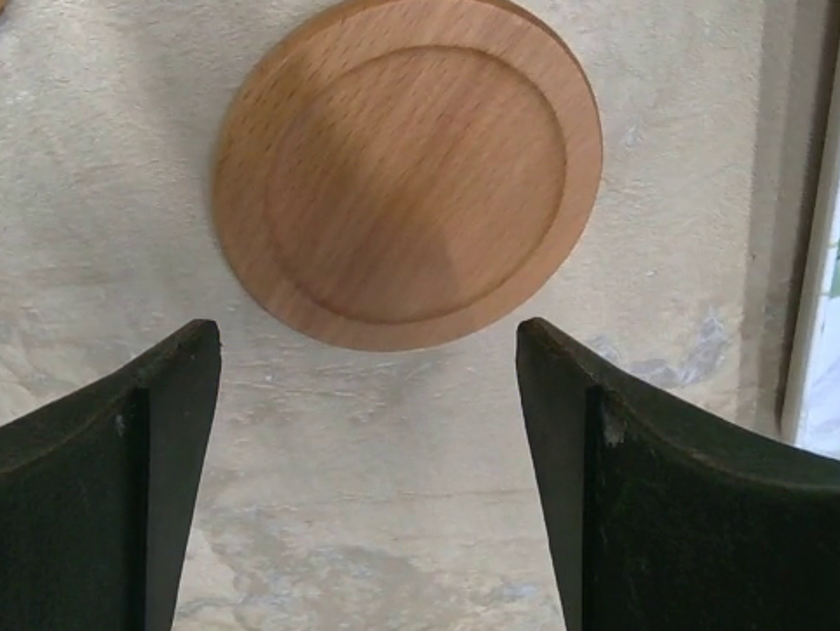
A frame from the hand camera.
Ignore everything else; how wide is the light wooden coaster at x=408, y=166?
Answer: about 3.4 in
